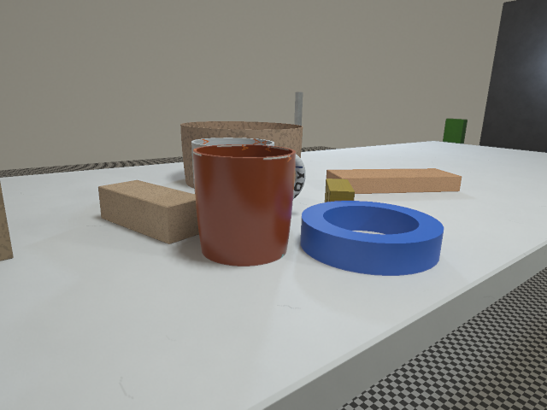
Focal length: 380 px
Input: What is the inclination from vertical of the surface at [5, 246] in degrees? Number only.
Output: 0
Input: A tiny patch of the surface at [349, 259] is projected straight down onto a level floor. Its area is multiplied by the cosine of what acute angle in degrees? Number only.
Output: 90
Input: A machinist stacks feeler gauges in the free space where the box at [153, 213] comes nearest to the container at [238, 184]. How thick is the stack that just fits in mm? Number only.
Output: 14
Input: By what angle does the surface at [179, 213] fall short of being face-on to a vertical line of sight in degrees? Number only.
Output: 90
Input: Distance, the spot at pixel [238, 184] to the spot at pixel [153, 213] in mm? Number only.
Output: 99
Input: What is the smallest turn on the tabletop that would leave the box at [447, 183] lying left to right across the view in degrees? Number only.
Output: 11
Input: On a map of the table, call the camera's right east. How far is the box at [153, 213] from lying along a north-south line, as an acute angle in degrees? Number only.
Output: 53
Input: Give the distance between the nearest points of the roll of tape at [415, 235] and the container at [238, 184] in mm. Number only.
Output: 10
